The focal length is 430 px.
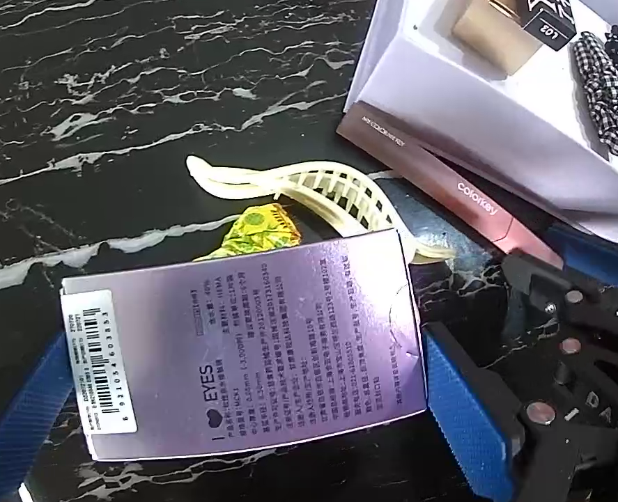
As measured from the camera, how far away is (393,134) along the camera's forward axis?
179 millimetres

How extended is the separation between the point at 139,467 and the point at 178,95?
0.514ft

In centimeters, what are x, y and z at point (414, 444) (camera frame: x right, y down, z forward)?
(4.7, 8.4, 16.8)

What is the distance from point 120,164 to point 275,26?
10.3 cm

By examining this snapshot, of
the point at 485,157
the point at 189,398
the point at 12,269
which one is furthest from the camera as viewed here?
the point at 485,157

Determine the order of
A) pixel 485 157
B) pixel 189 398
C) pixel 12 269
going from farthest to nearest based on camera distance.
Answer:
pixel 485 157, pixel 12 269, pixel 189 398

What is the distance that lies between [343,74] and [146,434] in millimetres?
174

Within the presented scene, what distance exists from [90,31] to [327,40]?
119mm

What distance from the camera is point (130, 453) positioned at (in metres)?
0.093

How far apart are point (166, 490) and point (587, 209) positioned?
0.757ft

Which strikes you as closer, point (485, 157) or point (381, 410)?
point (381, 410)

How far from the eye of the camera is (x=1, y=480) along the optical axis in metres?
0.059

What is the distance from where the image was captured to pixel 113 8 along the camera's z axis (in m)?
0.173

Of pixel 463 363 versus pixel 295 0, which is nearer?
pixel 463 363

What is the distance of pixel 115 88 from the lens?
0.544 ft

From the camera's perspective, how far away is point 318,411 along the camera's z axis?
0.337 feet

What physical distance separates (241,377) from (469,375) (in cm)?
5.5

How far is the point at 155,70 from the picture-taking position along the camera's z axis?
17.2cm

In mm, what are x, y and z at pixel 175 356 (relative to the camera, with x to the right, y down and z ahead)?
(-32, 26, 99)

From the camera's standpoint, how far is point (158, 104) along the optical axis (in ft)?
0.555

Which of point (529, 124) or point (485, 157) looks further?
point (485, 157)

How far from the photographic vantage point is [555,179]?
0.574ft

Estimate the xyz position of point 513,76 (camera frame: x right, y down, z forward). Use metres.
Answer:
(0.125, -0.098, 0.218)
